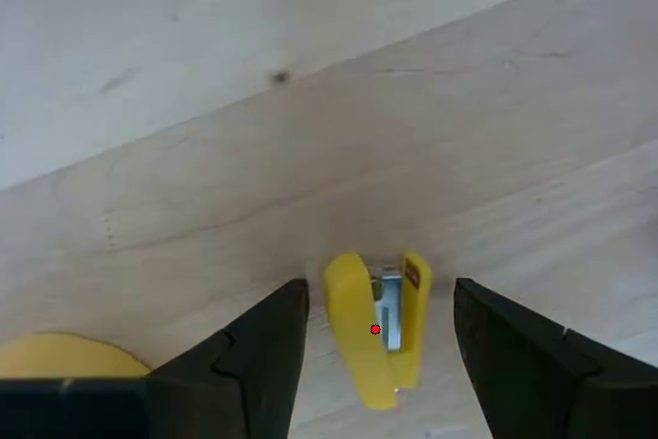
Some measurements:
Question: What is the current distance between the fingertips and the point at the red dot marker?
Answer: 0.6 inches

